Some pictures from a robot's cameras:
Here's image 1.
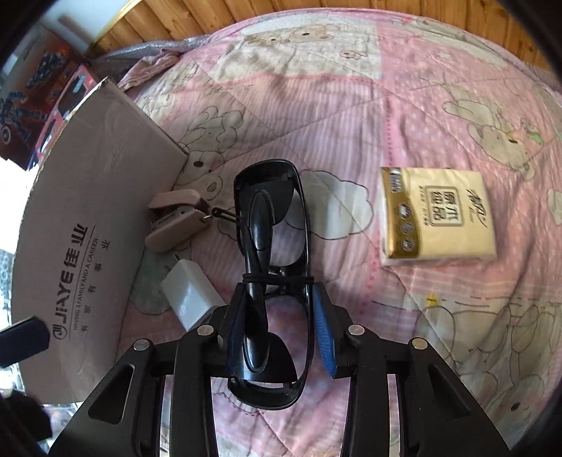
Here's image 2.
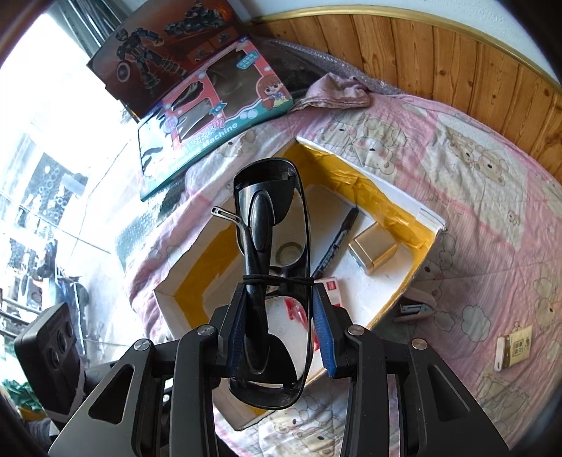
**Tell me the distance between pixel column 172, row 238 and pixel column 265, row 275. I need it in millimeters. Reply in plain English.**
As the crow flies, pixel column 172, row 238 to pixel column 265, row 275 is 408 mm.

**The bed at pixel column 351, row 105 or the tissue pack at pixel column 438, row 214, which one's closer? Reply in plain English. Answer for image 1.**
Between the tissue pack at pixel column 438, row 214 and the bed at pixel column 351, row 105, the one more in the foreground is the tissue pack.

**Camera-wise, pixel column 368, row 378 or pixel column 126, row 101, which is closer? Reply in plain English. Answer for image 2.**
In the comparison between pixel column 368, row 378 and pixel column 126, row 101, the closer to the camera is pixel column 368, row 378.

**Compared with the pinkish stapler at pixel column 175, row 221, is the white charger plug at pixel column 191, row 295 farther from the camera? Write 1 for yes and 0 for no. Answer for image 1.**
0

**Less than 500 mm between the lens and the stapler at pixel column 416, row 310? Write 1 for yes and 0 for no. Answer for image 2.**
1

